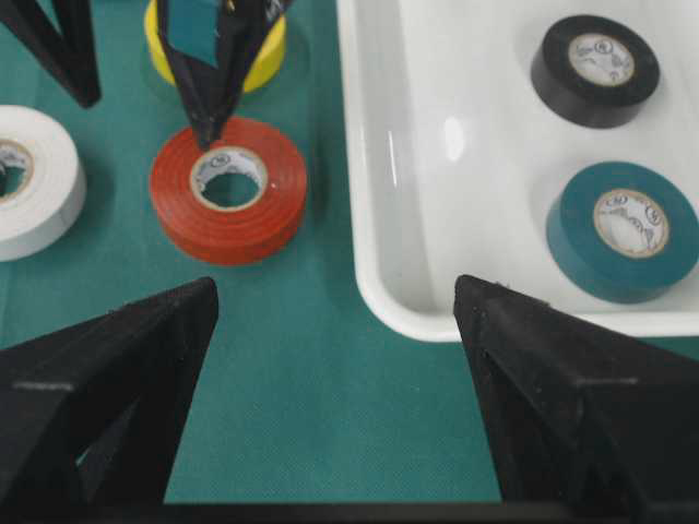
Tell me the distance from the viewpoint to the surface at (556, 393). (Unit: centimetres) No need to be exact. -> 10 cm
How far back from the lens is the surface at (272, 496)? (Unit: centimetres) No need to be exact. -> 28 cm
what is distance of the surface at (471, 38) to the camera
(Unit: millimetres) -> 409 mm
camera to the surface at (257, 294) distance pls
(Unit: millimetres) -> 324 mm
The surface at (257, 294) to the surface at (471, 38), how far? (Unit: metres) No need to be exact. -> 0.20 m
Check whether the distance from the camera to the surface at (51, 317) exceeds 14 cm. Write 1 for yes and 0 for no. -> 1
